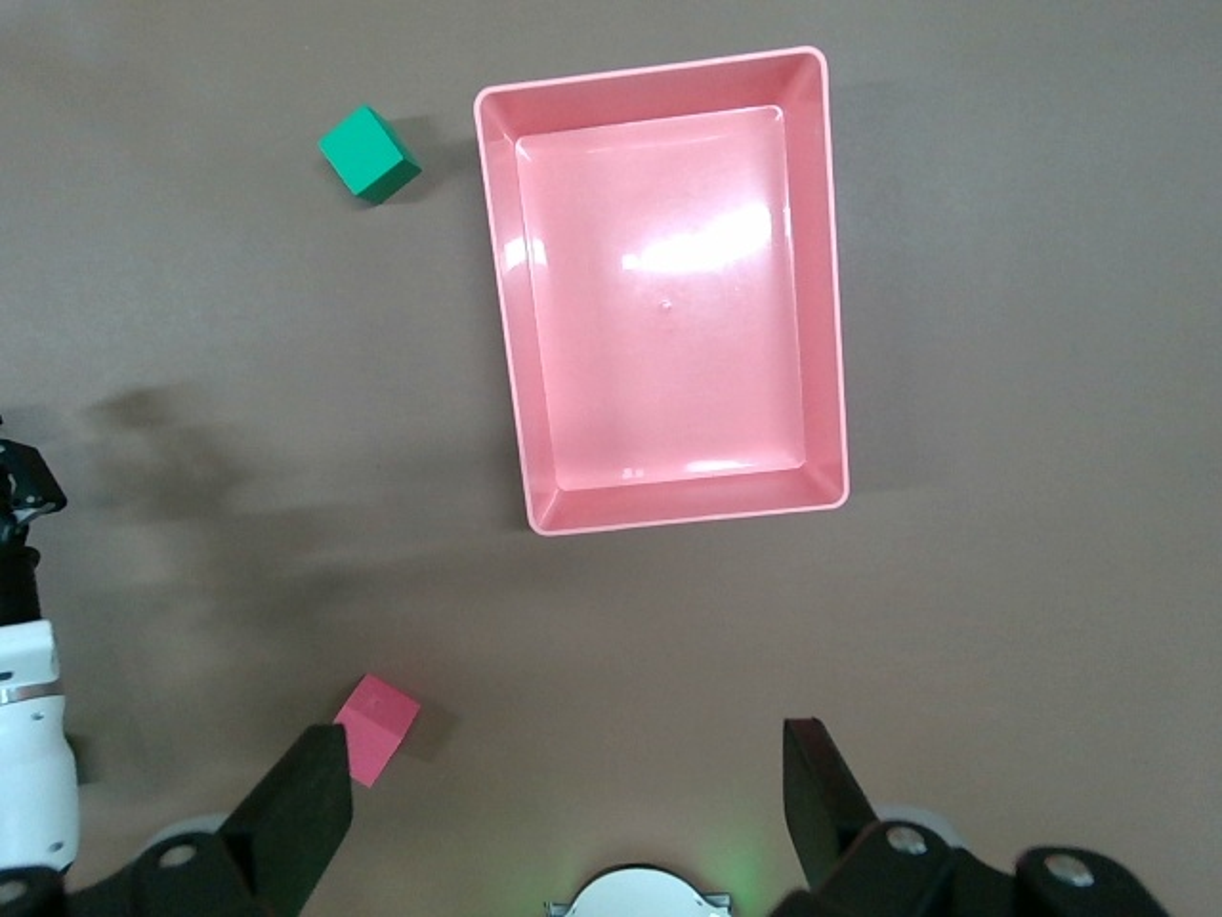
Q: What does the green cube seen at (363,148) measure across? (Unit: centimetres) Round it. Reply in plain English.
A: A grasp on the green cube seen at (363,148) requires a jaw opening of about 5 cm.
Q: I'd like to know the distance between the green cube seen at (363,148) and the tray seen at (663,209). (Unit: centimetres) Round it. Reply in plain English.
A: The real-world distance between the green cube seen at (363,148) and the tray seen at (663,209) is approximately 24 cm.
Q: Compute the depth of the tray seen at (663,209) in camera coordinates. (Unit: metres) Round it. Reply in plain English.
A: From where the picture was taken, the tray seen at (663,209) is about 0.60 m away.
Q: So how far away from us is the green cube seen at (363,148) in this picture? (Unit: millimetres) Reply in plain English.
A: The depth of the green cube seen at (363,148) is 559 mm.
